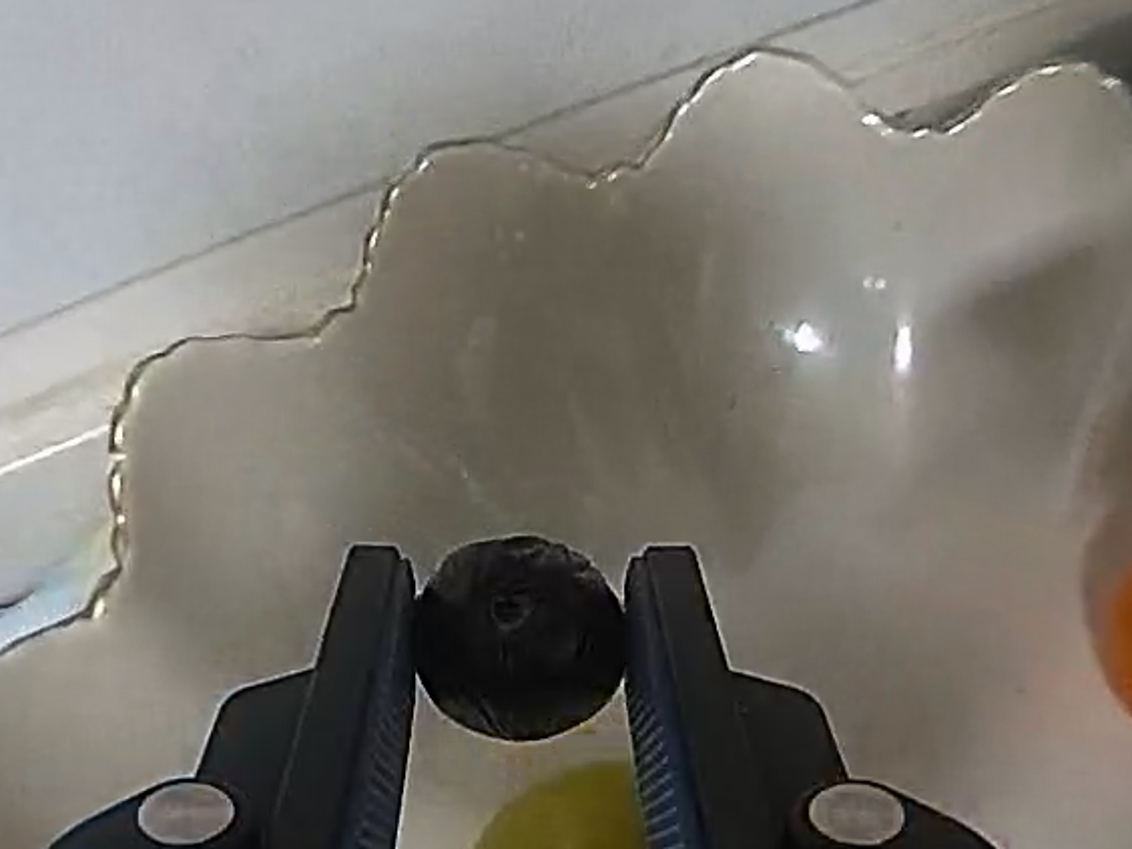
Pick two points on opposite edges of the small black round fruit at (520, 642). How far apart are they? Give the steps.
True size ≈ 2.1 cm
Edges: (516, 536), (524, 743)
Size in the image = √((524 - 516)² + (743 - 536)²) = 207 px
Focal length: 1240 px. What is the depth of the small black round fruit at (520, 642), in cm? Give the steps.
Distance = focal length × true size / size in the image = 1240 × 2.1 / 207 = 12.6 cm
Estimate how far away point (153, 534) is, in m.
0.18
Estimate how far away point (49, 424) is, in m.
0.23
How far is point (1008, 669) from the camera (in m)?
0.20
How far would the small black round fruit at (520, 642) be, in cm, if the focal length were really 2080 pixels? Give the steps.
Distance = focal length × true size / size in the image = 2080 × 2.1 / 207 = 21.1 cm
